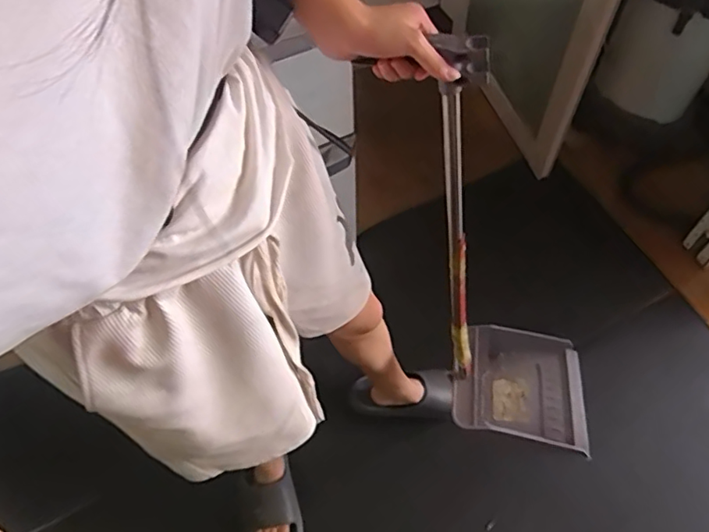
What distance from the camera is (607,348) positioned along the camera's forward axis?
4.631 feet

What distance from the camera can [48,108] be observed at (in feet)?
0.75

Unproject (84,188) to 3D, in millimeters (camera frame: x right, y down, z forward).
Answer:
(-125, -36, 272)

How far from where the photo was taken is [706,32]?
131.9cm

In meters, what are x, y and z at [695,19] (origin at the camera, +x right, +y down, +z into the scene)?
(0.835, -0.604, 1.313)

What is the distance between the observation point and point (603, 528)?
113.2cm

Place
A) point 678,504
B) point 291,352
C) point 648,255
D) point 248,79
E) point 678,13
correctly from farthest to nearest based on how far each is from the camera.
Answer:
1. point 648,255
2. point 678,13
3. point 678,504
4. point 291,352
5. point 248,79

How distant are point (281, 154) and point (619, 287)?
1.30 m

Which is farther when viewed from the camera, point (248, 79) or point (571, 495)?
point (571, 495)

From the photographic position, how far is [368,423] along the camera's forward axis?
1264 mm

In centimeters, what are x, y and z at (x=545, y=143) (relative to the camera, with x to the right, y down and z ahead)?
(58.4, -37.3, 167.3)

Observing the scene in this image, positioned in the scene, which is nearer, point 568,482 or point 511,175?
point 568,482

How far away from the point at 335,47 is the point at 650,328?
1.28m

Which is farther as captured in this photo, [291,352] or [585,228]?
[585,228]

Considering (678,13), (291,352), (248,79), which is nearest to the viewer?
(248,79)

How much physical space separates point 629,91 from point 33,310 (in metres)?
1.65

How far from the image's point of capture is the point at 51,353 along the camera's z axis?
485 mm

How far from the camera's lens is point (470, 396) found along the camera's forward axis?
1.02m

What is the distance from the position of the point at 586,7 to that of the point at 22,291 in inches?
61.58

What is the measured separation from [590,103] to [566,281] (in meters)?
0.62

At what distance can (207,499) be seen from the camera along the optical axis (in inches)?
46.90

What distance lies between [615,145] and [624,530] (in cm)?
111.5

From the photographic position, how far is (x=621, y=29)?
4.793 feet
